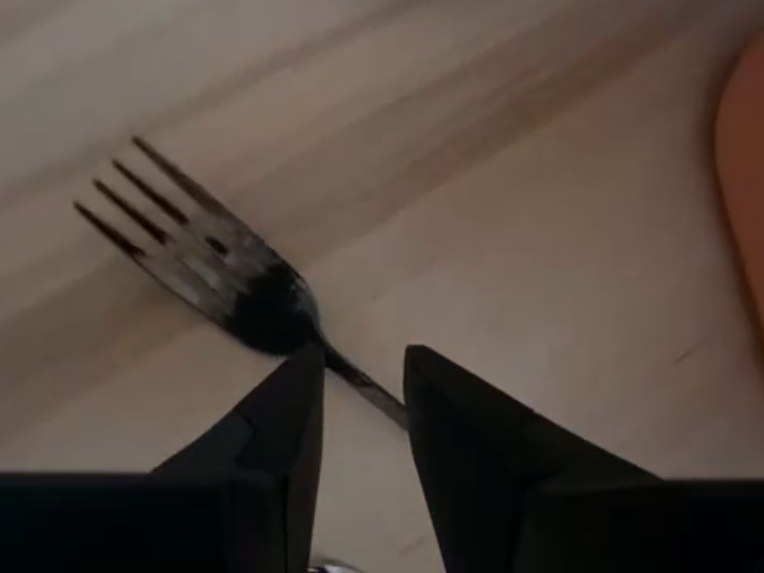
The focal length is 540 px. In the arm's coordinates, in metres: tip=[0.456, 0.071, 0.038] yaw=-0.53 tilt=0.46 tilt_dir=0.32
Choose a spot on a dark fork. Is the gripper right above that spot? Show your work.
Dark fork: at (208, 260)
Spot straight below the gripper: (311, 346)
Gap right in the image ≈ -0.028 m
Gap up in the image ≈ 0.023 m
Image right, in the arm's axes = (cos(yaw), sin(yaw)) = (cos(-0.53), sin(-0.53)) = (0.863, -0.506)
Image up, in the arm's axes = (-sin(yaw), cos(yaw)) = (0.506, 0.863)
Move = gap right × image right + gap up × image up = -0.028 × (0.863, -0.506) + 0.023 × (0.506, 0.863) = (-0.013, 0.034) m
Target = tip + move = (0.456, 0.071) + (-0.013, 0.034) = (0.443, 0.105) m
Distance to move = √((-0.013)² + 0.034²) = 0.036 m
Lined up (within 0.02 m)? 0.036 ≥ 0.02, so no
